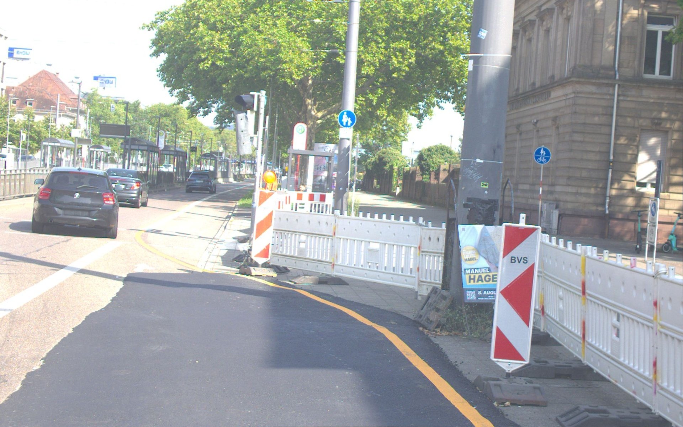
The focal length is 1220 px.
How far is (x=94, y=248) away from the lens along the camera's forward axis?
22.0 meters

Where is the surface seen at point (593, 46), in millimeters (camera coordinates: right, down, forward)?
(8577, -5452, 41134)

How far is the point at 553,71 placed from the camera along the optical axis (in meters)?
47.9

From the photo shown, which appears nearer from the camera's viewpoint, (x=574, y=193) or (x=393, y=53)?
(x=574, y=193)

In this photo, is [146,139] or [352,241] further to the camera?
[146,139]

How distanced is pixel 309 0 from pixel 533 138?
488 inches

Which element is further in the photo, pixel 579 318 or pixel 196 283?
pixel 196 283

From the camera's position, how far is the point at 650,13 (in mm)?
41195

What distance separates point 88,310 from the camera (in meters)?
13.8

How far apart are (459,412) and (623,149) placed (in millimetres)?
34349

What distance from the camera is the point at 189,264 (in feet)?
68.0

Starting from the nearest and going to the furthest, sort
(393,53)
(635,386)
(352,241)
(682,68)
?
(635,386) < (352,241) < (682,68) < (393,53)

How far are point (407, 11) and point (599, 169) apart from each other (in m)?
16.2

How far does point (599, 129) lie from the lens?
41203 mm

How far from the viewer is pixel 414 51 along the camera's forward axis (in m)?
61.4

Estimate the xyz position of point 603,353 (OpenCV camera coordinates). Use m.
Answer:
(2.13, 1.16, 9.83)

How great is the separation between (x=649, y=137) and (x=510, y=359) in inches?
1326

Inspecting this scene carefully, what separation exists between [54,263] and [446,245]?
645 centimetres

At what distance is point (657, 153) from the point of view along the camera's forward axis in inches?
1635

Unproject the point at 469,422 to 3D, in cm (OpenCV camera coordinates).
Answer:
(82, 133, 767)

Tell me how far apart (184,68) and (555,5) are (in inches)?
730

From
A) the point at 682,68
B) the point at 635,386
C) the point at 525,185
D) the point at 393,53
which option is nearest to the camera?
the point at 635,386

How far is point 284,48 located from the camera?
53.6 m
